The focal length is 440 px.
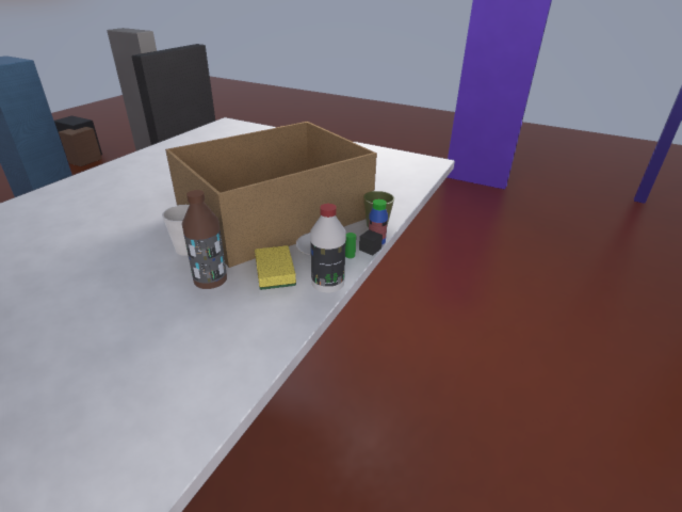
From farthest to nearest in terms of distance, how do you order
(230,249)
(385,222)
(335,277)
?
1. (385,222)
2. (230,249)
3. (335,277)

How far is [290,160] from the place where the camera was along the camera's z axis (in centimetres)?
126.4

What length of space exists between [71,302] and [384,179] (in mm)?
873

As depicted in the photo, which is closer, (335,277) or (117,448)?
(117,448)

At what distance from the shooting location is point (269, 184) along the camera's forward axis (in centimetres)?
90.3

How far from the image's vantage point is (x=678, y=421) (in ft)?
5.470

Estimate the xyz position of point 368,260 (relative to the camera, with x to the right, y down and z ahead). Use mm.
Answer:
(60, 11, 970)

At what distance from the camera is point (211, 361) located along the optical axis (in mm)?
718

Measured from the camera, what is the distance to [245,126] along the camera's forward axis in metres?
1.747

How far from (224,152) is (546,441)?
1.464 metres

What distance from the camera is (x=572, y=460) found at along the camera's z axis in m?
1.529

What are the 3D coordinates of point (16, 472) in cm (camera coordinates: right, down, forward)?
(-40.8, 27.2, 55.7)

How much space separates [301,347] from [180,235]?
0.385 m

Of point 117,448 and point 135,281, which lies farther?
point 135,281

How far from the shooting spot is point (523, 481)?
4.796 ft

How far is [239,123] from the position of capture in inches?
70.10

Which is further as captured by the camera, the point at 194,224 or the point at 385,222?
the point at 385,222

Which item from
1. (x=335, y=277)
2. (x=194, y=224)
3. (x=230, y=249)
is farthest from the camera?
(x=230, y=249)

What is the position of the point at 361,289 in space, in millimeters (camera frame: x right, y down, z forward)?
(108, 175, 2310)

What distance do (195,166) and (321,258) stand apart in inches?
18.86

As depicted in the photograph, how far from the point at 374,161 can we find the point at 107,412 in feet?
2.436

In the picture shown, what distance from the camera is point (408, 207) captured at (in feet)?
3.897

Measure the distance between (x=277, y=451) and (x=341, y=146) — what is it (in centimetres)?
106.0
